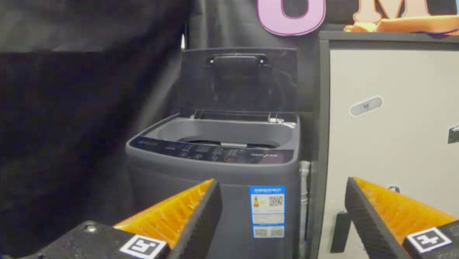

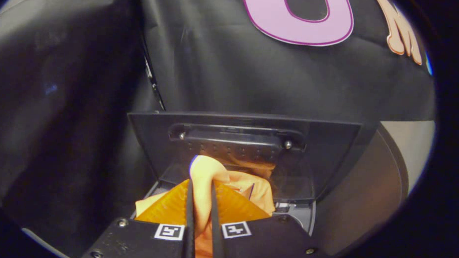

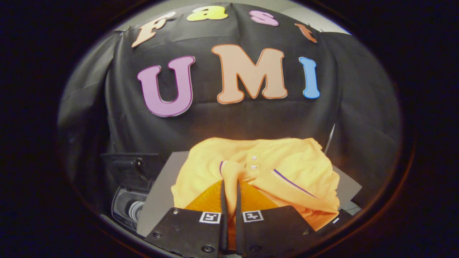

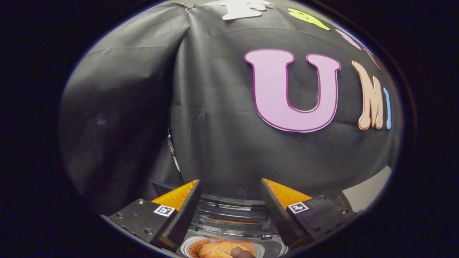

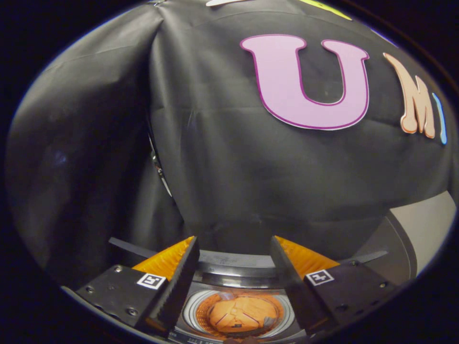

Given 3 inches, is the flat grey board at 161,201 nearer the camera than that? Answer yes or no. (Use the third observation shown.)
no
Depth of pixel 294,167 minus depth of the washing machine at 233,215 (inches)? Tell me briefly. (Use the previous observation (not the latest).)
Pixel 294,167 sits 8.0 inches further back.
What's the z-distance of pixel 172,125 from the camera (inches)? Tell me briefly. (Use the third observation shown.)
Maybe 19.7 inches.
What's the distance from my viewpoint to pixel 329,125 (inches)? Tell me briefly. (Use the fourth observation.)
I'd say 11.2 inches.
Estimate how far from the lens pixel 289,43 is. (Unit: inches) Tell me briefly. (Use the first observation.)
About 33.3 inches.
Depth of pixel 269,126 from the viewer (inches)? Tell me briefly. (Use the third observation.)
The camera is 21.7 inches from pixel 269,126.
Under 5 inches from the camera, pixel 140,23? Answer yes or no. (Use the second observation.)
no
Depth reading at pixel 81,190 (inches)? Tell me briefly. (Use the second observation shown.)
Looks like 8.6 inches.
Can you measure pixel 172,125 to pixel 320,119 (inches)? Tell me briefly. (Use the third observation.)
I'd say 32.9 inches.
